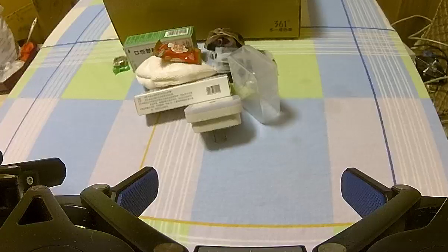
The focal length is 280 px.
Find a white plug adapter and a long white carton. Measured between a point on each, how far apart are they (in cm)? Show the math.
White plug adapter: pixel (215, 115), depth ≈ 30.0 cm
Long white carton: pixel (183, 96), depth ≈ 35.0 cm
Gap across the image ≈ 5.2 cm
Depth gap = 35.0 - 30.0 = 5.0 cm
Total distance = √(gap across the image² + depth gap²) = √(5.2² + 5.0²) = 7.2 cm
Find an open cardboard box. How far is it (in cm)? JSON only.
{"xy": [209, 4], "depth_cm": 42.2}
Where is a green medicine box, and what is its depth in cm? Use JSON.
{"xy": [143, 40], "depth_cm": 40.9}
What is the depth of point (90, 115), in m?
0.39
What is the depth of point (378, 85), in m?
0.38
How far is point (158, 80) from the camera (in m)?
0.36
